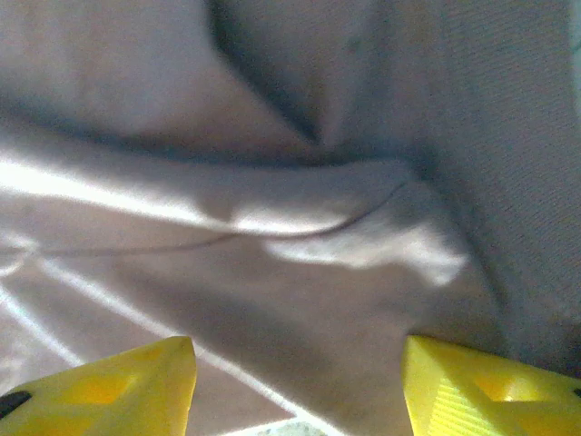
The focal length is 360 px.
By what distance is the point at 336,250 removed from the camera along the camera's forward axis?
8.5cm

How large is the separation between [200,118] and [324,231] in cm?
4.1

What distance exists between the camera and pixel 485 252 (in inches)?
3.35

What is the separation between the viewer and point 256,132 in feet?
0.285

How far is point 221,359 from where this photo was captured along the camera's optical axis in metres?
0.105

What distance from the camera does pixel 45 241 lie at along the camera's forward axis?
11.1cm

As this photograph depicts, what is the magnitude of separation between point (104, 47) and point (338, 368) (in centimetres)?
10.6

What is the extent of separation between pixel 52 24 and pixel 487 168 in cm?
11.4

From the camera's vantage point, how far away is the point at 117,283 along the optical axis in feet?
0.362

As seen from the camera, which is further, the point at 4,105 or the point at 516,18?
the point at 4,105

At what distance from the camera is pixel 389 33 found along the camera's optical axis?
7.6cm

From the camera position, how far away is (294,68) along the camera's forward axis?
0.271 ft

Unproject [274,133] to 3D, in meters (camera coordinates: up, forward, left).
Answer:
(0.021, 0.086, 0.004)

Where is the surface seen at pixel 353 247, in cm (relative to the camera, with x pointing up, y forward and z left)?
(-0.6, 8.4, -1.5)

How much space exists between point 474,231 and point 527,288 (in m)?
0.021

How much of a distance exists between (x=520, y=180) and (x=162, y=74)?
8.9 cm

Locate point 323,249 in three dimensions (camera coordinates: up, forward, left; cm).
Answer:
(-0.7, 8.6, -0.8)

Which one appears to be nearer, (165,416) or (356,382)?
(165,416)

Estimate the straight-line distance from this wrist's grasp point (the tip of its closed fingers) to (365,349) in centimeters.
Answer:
1.9

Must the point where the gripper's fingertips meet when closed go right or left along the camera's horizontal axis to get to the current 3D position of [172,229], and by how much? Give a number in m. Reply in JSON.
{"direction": "left", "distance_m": 0.035}

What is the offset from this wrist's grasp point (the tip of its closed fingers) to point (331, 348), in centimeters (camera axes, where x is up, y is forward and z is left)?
(-0.1, 0.6, -1.0)

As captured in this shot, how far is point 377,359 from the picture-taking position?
0.317 feet

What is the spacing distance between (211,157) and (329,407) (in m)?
0.078

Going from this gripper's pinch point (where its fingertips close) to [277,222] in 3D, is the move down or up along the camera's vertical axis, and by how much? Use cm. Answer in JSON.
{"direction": "up", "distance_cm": 3.5}
